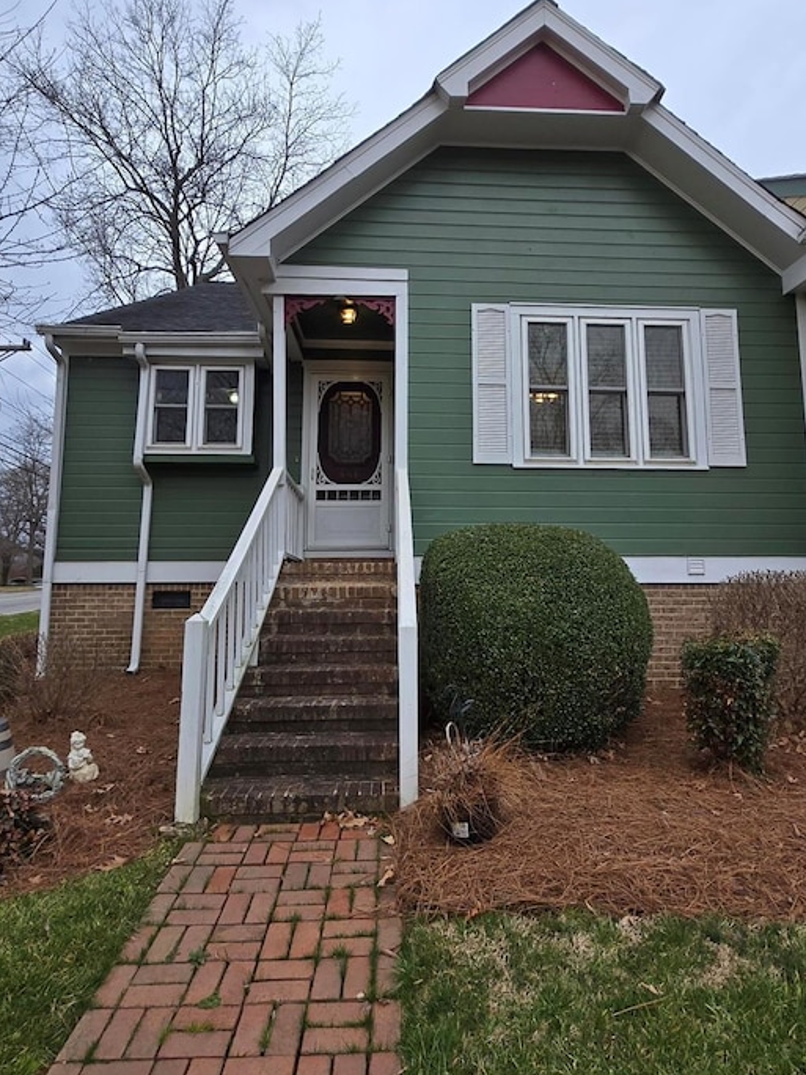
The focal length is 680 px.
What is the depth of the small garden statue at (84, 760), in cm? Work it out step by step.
Edge pixels: (77, 730), (84, 783)
Physical span ≈ 35.4 cm
Apparent span = sqrt((84 - 77)^2 + (783 - 730)^2) = 53 px
Distance = focal length * physical span / apparent span = 680 * 35.4 / 53 = 454.2 cm
